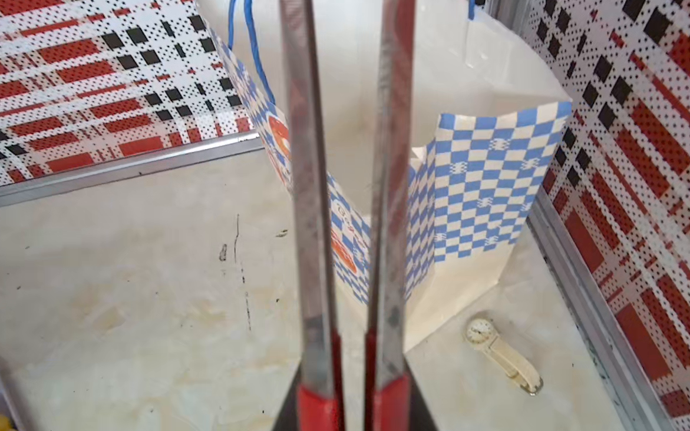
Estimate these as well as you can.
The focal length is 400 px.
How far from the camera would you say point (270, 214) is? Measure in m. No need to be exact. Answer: 0.53 m
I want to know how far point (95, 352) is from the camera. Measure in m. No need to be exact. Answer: 0.47 m
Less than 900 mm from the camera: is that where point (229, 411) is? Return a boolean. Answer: true
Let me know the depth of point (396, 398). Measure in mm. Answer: 61 mm
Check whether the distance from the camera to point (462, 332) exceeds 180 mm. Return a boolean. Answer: true
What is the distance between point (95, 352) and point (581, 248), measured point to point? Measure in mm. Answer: 584 mm
